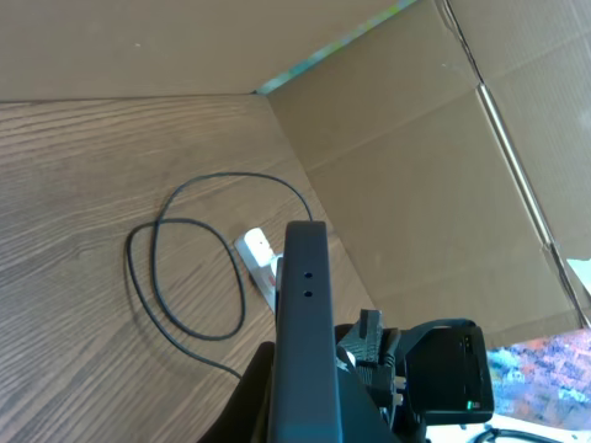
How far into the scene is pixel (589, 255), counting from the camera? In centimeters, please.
about 83.5 centimeters
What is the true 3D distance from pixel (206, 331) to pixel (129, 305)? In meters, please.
about 0.115 meters
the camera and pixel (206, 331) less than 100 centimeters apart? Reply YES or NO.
YES
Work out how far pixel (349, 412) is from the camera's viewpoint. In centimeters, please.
about 6.2 centimeters
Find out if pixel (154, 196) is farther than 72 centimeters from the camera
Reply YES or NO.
NO
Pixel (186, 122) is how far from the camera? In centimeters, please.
about 67.7 centimeters
